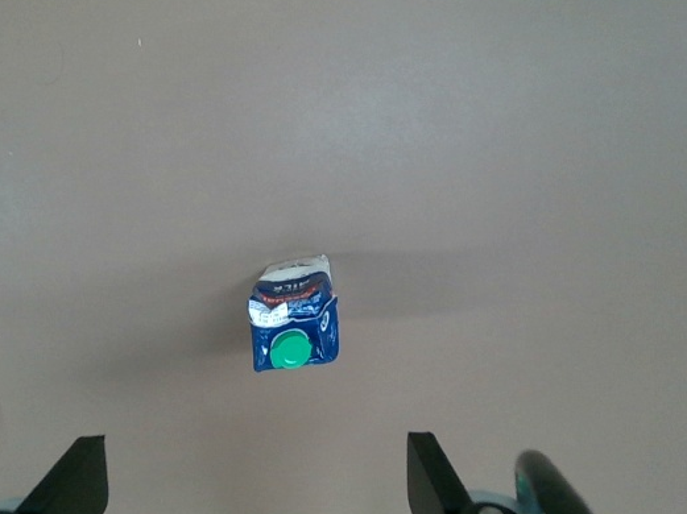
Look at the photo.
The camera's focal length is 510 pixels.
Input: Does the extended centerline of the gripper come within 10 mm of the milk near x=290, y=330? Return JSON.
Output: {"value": false}
